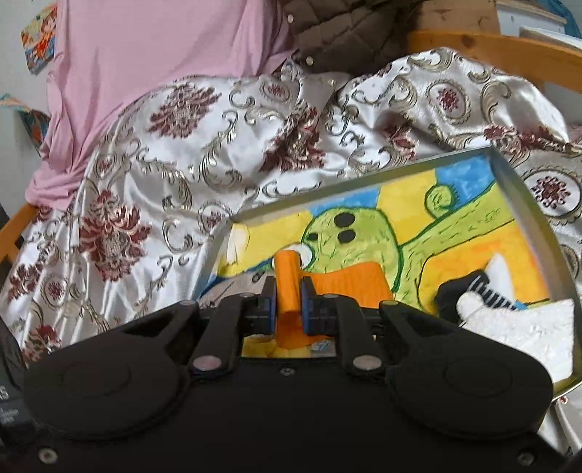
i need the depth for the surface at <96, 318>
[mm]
about 355 mm
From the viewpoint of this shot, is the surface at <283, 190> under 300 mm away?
no
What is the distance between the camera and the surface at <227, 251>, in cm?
about 40 cm
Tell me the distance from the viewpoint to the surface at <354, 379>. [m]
about 0.05 m
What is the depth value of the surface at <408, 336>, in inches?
about 3 in
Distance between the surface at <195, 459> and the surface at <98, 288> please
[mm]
about 471 mm
